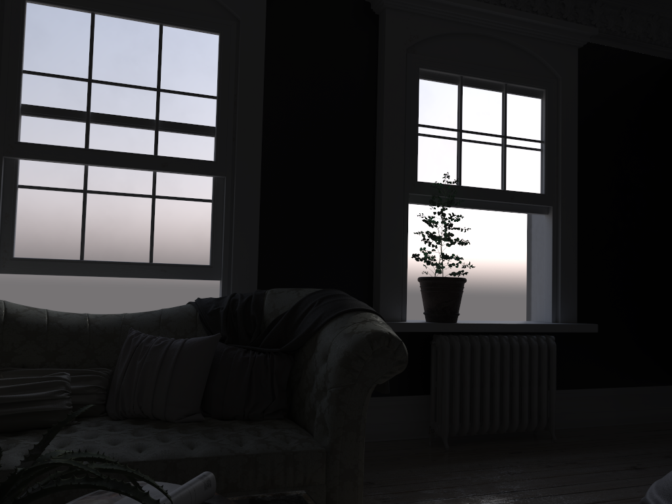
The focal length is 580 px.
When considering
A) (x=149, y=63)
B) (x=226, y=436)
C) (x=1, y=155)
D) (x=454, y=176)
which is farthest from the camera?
(x=454, y=176)

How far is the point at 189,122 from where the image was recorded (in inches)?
157

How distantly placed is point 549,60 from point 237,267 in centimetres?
321

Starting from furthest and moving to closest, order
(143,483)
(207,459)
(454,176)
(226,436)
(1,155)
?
1. (454,176)
2. (1,155)
3. (226,436)
4. (207,459)
5. (143,483)

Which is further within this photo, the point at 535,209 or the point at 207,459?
the point at 535,209

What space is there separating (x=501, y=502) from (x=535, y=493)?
0.29 meters

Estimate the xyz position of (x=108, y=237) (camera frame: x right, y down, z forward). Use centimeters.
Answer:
(-150, -17, 384)

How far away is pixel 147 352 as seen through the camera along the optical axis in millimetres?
3005

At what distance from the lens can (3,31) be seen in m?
3.61

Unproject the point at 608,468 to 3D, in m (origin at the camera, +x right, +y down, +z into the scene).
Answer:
(1.80, 1.35, 3.84)

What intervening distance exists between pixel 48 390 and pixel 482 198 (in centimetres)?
342

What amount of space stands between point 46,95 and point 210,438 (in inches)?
97.8

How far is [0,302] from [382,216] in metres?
2.56

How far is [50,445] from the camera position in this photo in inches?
95.7

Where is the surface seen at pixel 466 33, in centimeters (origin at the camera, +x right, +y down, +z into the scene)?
(107, -188, 476)

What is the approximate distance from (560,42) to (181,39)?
125 inches

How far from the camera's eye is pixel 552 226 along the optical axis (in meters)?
4.95

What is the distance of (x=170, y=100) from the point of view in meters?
3.95

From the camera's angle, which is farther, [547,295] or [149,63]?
[547,295]

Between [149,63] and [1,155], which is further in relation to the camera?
[149,63]

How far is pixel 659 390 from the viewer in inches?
213

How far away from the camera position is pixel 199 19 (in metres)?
4.02

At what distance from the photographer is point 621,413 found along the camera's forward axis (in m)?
5.21
